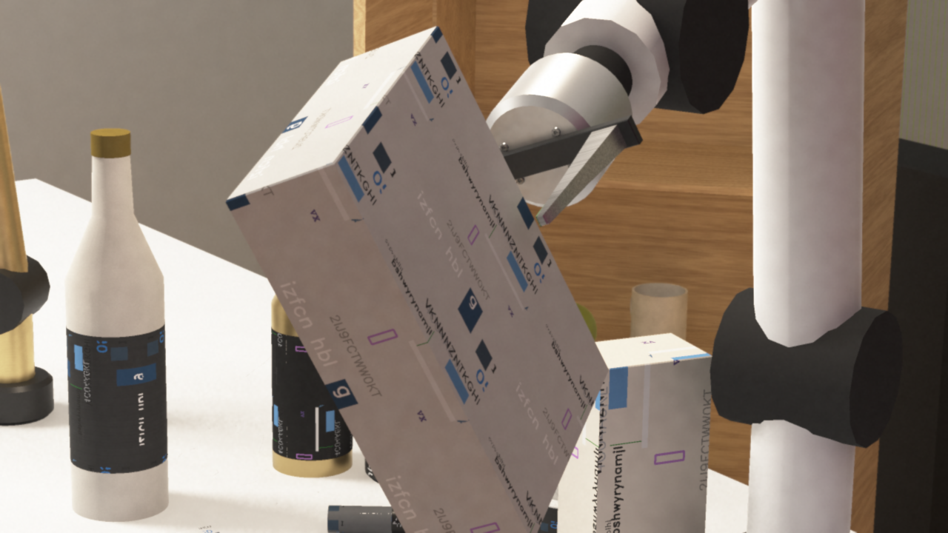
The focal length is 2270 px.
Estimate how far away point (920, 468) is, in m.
3.734
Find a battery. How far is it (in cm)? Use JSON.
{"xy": [363, 520], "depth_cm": 173.7}
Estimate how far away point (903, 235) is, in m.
3.691
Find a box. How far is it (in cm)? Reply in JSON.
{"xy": [424, 291], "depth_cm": 105.2}
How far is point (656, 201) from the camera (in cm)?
313.8
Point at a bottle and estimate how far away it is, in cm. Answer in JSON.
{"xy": [115, 352], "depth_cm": 172.8}
